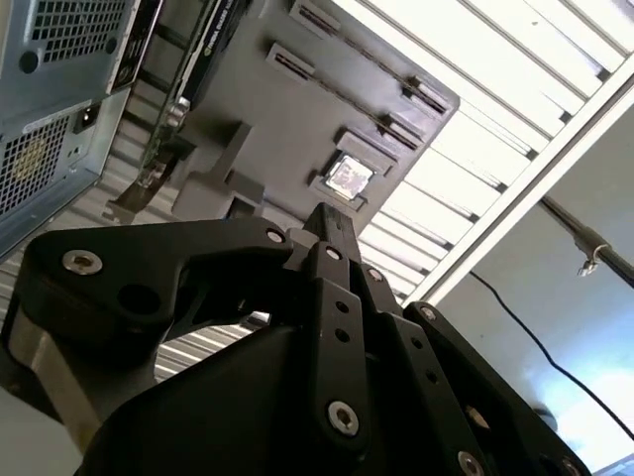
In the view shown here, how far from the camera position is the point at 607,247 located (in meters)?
0.501

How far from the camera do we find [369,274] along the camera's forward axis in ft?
0.410

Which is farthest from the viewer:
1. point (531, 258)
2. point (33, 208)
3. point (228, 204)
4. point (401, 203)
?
point (531, 258)

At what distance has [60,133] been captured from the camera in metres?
0.277

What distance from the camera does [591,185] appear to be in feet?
3.509

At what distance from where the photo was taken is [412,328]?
99 mm

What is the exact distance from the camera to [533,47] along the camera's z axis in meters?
0.314

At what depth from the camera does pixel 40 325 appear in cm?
6.7

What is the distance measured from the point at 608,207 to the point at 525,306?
479mm

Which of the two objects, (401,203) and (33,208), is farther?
(401,203)

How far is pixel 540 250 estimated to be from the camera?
4.277 feet

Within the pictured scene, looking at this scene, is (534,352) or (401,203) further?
(534,352)

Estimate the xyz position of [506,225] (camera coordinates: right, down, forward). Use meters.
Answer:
(0.195, -0.012, 0.400)

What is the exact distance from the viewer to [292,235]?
129 mm

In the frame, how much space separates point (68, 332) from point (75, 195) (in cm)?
30.9

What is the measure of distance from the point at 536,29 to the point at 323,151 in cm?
19.5

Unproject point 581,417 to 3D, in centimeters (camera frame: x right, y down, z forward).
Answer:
(126.8, 86.1, 184.9)

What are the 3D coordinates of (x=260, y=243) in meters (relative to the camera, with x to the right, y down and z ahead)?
(-0.015, 0.002, 0.104)

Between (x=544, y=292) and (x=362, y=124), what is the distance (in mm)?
1356

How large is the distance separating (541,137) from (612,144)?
2.877 ft

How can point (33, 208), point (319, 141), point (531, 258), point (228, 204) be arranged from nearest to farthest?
point (228, 204) < point (33, 208) < point (319, 141) < point (531, 258)

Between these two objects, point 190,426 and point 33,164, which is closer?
point 190,426

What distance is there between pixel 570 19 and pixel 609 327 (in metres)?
1.608
